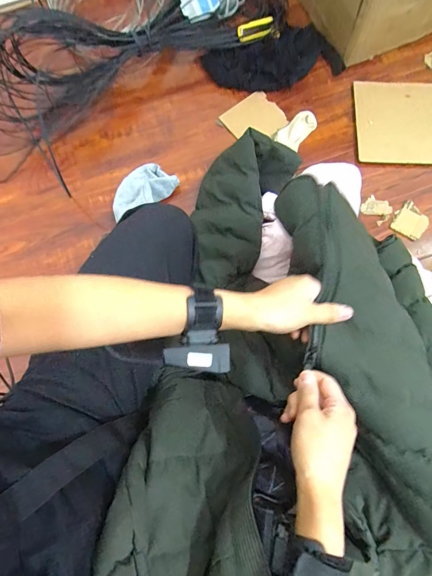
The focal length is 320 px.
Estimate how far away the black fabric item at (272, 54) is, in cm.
79.1
